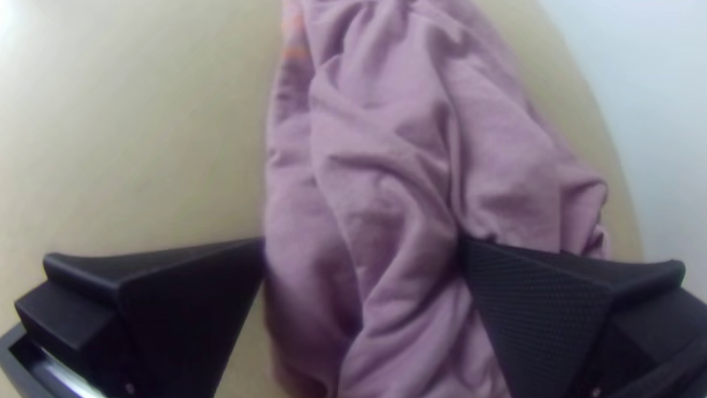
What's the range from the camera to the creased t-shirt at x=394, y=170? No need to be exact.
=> Judging by eye, the creased t-shirt at x=394, y=170 is 9 centimeters from the camera.
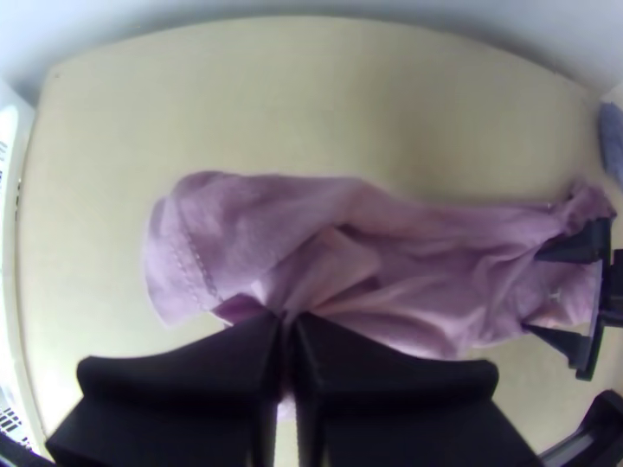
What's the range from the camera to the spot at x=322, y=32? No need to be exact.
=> Judging by eye, the spot at x=322, y=32 is 29 centimeters from the camera.
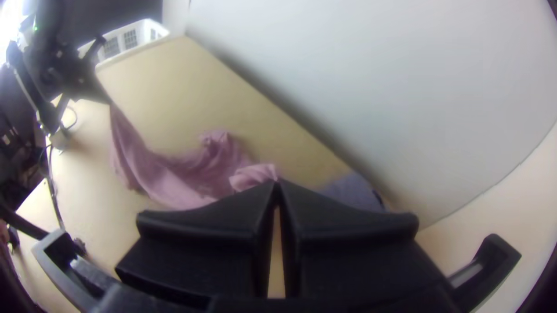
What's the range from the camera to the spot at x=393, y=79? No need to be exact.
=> Judging by eye, the spot at x=393, y=79 is 55 centimeters from the camera.
